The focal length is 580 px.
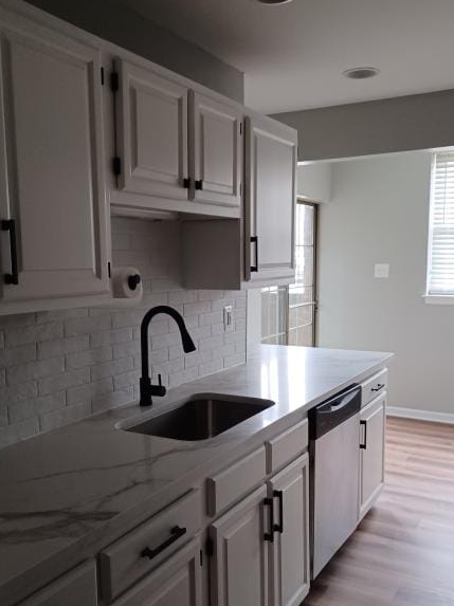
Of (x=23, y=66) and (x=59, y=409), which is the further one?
(x=59, y=409)

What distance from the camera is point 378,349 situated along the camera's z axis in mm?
5462

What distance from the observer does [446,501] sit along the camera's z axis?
11.7 feet

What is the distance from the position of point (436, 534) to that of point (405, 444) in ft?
4.91

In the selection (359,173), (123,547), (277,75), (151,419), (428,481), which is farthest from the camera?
(359,173)

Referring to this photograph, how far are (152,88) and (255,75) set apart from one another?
1.42 meters

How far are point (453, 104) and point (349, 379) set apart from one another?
183 cm

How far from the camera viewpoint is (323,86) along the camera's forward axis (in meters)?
3.43

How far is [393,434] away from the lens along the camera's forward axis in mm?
4874

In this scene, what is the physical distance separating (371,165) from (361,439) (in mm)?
3180

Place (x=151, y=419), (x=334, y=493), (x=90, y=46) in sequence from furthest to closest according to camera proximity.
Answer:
(x=334, y=493) → (x=151, y=419) → (x=90, y=46)

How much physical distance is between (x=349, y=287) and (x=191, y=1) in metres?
3.72

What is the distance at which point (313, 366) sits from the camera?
3.10m

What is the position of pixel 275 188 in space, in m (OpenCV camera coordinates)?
(0.23, -0.55, 2.84)

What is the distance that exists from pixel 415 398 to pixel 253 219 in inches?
132

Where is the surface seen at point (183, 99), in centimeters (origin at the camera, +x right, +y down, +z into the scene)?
(-16, -73, 213)

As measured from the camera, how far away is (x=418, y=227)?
17.2 ft

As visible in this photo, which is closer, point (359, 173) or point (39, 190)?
point (39, 190)

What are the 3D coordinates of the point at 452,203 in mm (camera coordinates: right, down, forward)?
(1948, -855, 5133)

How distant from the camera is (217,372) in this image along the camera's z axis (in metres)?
2.94

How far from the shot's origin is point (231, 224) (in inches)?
102

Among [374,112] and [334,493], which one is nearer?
[334,493]

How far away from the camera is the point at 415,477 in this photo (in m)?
3.96
